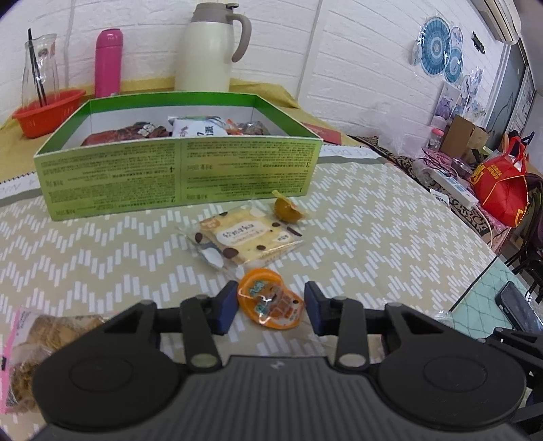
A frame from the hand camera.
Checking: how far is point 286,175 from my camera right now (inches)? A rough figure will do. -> 10in
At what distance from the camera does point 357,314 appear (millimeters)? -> 86mm
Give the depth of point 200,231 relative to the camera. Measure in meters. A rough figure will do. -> 0.18m
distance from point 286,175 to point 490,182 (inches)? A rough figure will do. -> 34in
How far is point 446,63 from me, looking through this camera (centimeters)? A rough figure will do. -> 88cm
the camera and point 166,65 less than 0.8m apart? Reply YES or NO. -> YES
